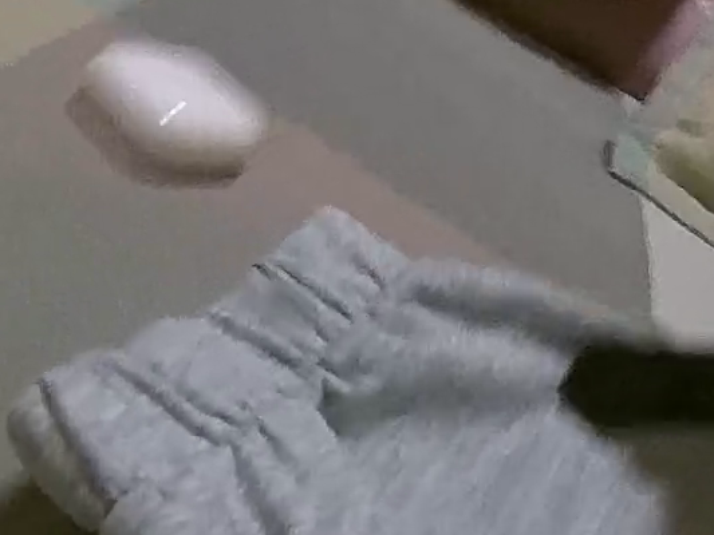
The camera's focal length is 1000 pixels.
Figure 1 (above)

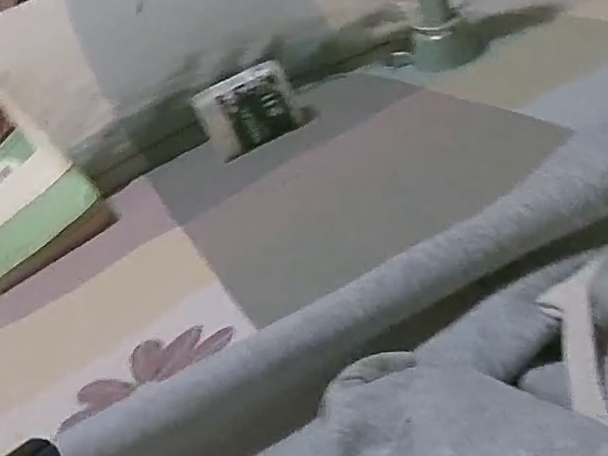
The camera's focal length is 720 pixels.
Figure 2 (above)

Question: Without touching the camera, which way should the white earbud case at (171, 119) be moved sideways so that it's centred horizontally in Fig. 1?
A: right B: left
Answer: A

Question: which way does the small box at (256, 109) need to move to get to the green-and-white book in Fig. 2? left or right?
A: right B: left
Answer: B

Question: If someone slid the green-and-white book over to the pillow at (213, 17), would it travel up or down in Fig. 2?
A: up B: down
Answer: A

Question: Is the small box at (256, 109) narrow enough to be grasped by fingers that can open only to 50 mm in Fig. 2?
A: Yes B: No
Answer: B

